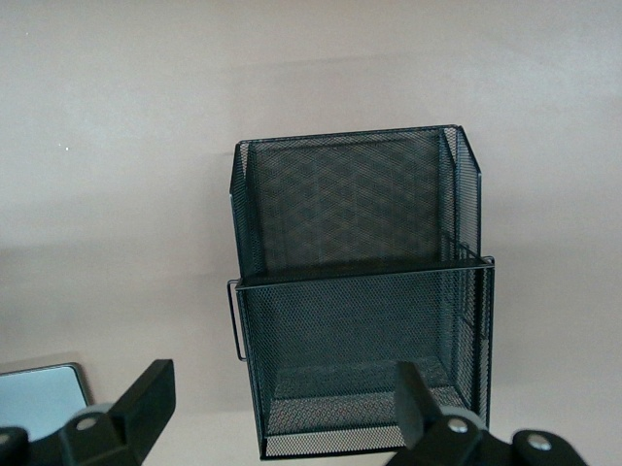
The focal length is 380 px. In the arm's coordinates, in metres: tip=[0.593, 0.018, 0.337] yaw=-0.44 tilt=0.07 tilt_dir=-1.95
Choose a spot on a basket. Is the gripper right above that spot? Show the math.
Basket: at (365, 274)
Going straight down, the gripper lands at: (301, 231)
Offset right in the picture ≈ 0.062 m
Offset up in the picture ≈ -0.014 m
Picture right, in the arm's axes = (cos(yaw), sin(yaw)) = (cos(-0.44), sin(-0.44)) = (0.905, -0.426)
Picture up, in the arm's axes = (-sin(yaw), cos(yaw)) = (0.426, 0.905)
Move = offset right × picture right + offset up × picture up = 0.062 × (0.905, -0.426) + (-0.014) × (0.426, 0.905) = (0.050, -0.039) m
Target = tip + move = (0.593, 0.018) + (0.050, -0.039) = (0.643, -0.021) m
Length of the move = √(0.050² + (-0.039)²) = 0.063 m
Lined up (within 0.02 m)? 0.063 ≥ 0.02, so no
